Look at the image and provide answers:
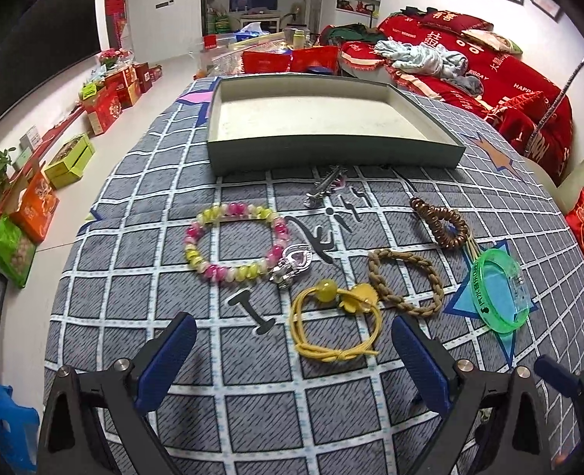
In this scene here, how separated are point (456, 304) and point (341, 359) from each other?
101 mm

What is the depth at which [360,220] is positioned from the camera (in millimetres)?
180

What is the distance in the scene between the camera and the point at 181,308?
0.424 ft

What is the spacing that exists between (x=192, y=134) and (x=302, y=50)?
2.103 ft

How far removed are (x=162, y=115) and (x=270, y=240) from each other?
11.68 inches

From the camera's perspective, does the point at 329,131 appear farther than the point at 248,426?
Yes

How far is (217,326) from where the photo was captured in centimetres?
12.5

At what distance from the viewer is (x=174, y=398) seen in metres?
0.097

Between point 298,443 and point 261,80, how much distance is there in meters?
0.413

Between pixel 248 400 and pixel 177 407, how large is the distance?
4.1cm

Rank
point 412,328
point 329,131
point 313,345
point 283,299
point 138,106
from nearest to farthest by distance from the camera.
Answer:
1. point 412,328
2. point 313,345
3. point 283,299
4. point 329,131
5. point 138,106

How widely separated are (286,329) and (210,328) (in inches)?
1.73

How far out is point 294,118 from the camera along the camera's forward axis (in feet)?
0.894

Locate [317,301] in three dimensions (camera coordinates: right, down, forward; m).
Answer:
(0.016, 0.038, 0.139)

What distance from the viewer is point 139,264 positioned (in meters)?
0.145

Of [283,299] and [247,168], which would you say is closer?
[283,299]

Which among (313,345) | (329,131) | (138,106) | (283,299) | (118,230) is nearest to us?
(313,345)

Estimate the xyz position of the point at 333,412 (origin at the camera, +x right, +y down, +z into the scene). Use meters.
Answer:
(0.022, 0.092, 0.100)

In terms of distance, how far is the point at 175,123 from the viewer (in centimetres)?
27.1

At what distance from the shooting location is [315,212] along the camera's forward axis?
180mm

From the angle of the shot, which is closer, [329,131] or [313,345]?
[313,345]

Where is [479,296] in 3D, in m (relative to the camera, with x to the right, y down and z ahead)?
(0.141, 0.043, 0.133)

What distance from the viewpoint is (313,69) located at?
0.648m
